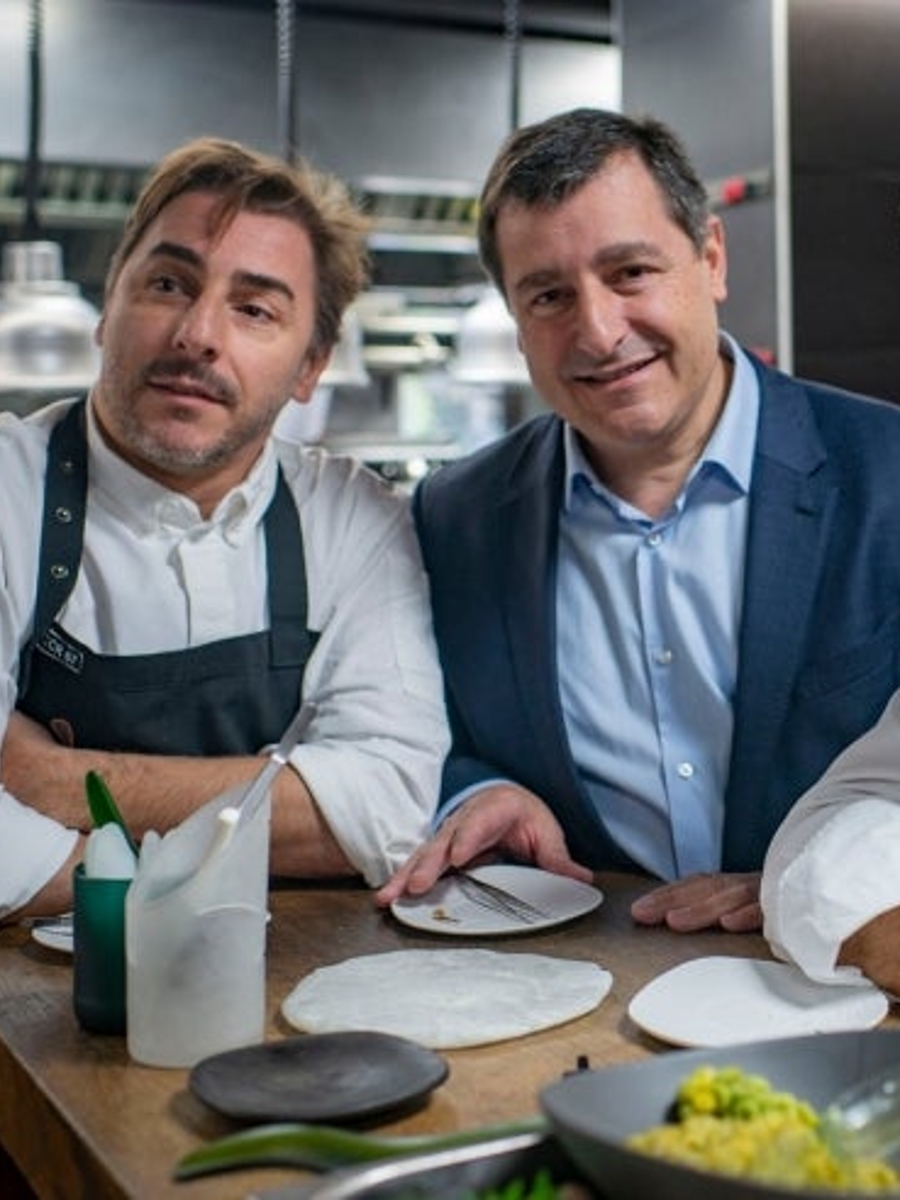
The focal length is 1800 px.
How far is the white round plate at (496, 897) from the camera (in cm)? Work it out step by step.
Endpoints: (388, 910), (603, 894)
True span ≈ 23.7 cm
Apparent span = √((603 - 388)² + (910 - 894)²) = 216 px
Depth = focal length · true span / apparent span = 1800 · 23.7 / 216 = 197.5 cm
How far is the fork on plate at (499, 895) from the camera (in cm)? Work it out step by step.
Endpoints: (454, 873), (542, 917)
True span ≈ 10.9 cm
Apparent span = √((542 - 454)² + (917 - 873)²) = 98 px
Depth = focal length · true span / apparent span = 1800 · 10.9 / 98 = 200.2 cm
